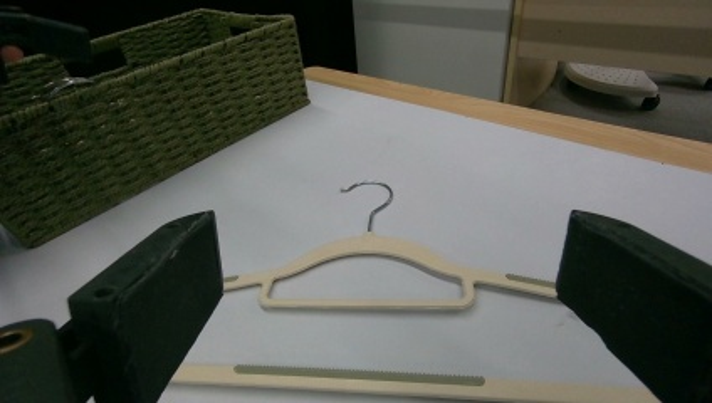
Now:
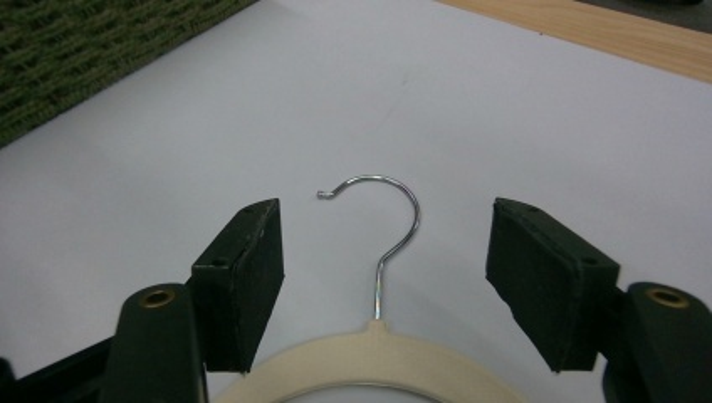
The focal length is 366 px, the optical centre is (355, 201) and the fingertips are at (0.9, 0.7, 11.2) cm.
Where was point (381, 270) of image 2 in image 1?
[371, 215]
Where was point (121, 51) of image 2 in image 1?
[232, 130]
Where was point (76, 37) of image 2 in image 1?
[212, 123]
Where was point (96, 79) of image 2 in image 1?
[217, 145]
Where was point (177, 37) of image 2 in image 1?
[259, 125]
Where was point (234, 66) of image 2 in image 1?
[292, 138]
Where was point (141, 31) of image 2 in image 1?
[243, 120]
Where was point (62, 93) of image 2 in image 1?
[200, 151]
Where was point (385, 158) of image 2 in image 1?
[377, 175]
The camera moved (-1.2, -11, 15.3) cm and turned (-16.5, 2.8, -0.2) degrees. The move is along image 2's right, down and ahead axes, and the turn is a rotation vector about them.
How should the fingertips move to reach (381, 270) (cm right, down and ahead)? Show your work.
In image 1: (371, 215)
Lens distortion: small
Corrected for the turn = (371, 215) rotated by (16.5, -2.8, 0.2) degrees = (353, 108)
Shift in y = 108 - 270 = -162 px
Pixels from centre = 108 - 201 = -93 px
Depth = (focal length * move down - pixels from centre * move ahead) / shift = (366 * (-11) - (-93) * 15.3) / (-162) = (-4026 - (-1422.9)) / (-162) = -2603.1 / (-162) = 16.1 cm
Right of the camera = (x - centre x) * depth / focal length = (381 - 355) * 16.1 / 366 = 1.1 cm
Down from the camera = (y - centre y) * depth / focal length = (270 - 201) * 16.1 / 366 = 3.0 cm
From the fingertips = (right, down, depth) - fingertips = (1.1, 3.0, 16.1) - (0.9, 0.7, 11.2) = (0.2, 2.3, 4.9) cm
Between the fingers? no
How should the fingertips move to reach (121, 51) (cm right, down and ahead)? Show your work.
In image 1: (232, 130)
Lens distortion: small
Corrected for the turn = (232, 130) rotated by (16.5, -2.8, 0.2) degrees = (198, 7)
Shift in x = 198 - 121 = 77 px
Pixels from centre = 198 - 355 = -157 px
Depth = (focal length * move right - pixels from centre * move ahead) / shift = (366 * (-1.2) - (-157) * 15.3) / 77 = (-439.2 - (-2402.1)) / 77 = 1962.9 / 77 = 25.5 cm
Right of the camera ≈ -16.4 cm
Down from the camera ≈ -10.6 cm
From the fingertips = (right, down, depth) - fingertips = (-16.4, -10.6, 25.5) - (0.9, 0.7, 11.2) = (-17.3, -11.3, 14.3) cm
Between the fingers? no
